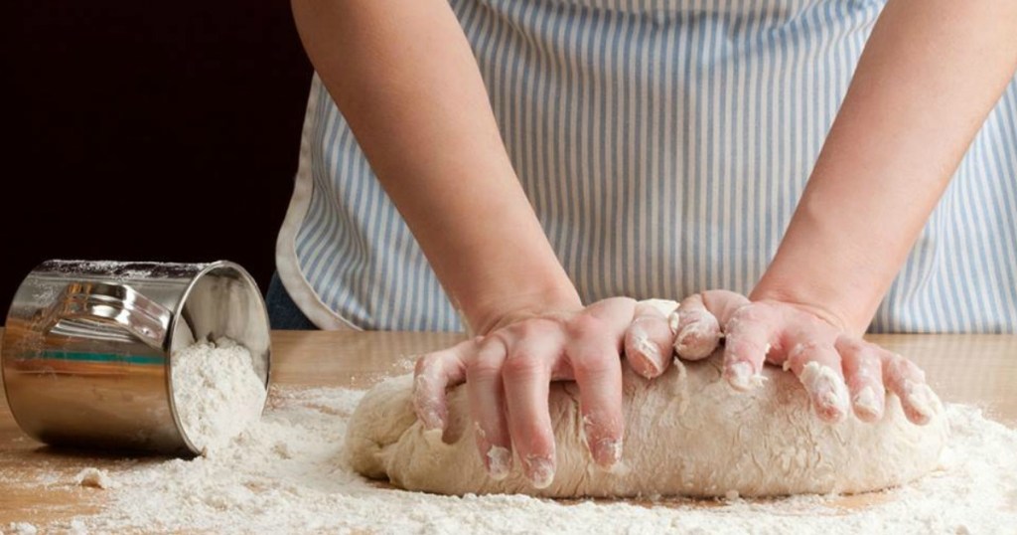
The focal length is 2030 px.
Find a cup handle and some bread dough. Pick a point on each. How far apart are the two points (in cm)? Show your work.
Cup handle: pixel (109, 314), depth ≈ 122.8 cm
Bread dough: pixel (659, 442), depth ≈ 121.0 cm
Gap in the image plane ≈ 34.0 cm
Depth gap = 122.8 - 121.0 = 1.8 cm
Total distance = sqrt(gap in the image plane^2 + depth gap^2) = sqrt(34.0^2 + 1.8^2) = 34.0 cm
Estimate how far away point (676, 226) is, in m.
1.71
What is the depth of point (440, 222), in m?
1.38
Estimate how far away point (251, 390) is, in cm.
134.3
